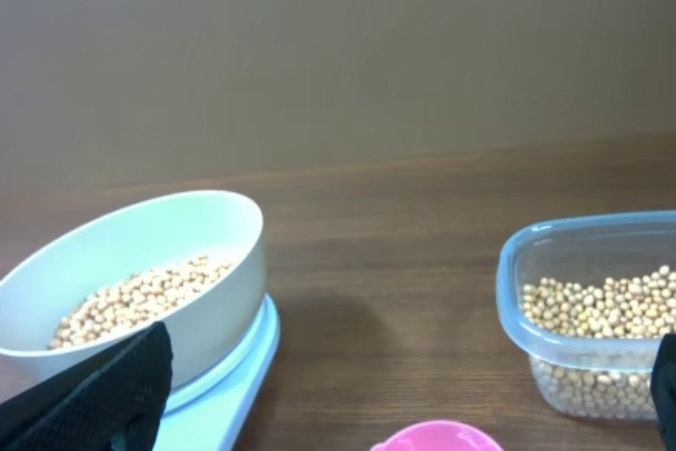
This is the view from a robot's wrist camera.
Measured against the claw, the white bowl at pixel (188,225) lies left.
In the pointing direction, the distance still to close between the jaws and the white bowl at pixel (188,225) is 268 millimetres.
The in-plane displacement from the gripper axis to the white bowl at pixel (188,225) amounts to 179 millimetres left and 130 millimetres down.
